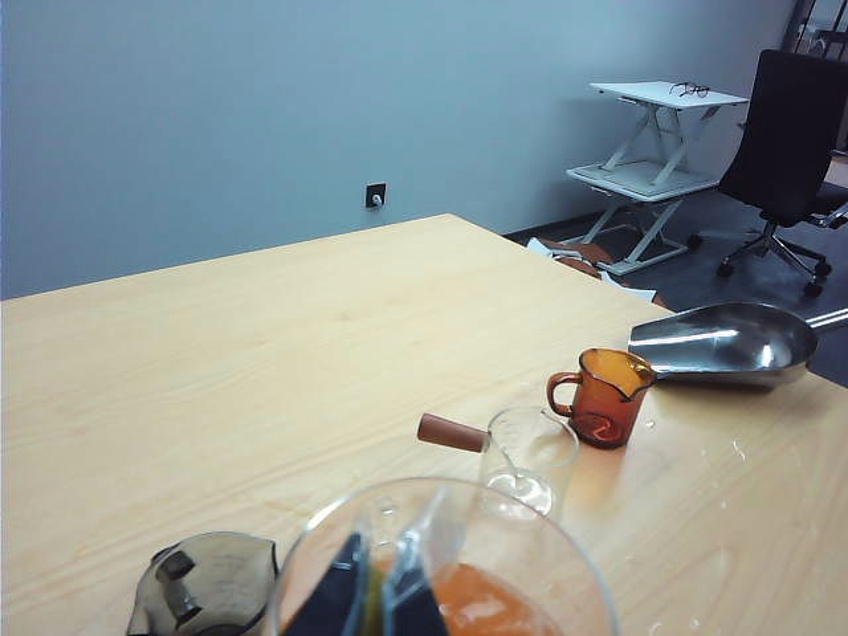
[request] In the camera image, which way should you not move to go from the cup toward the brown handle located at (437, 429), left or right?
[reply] right
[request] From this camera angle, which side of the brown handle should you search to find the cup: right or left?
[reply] right
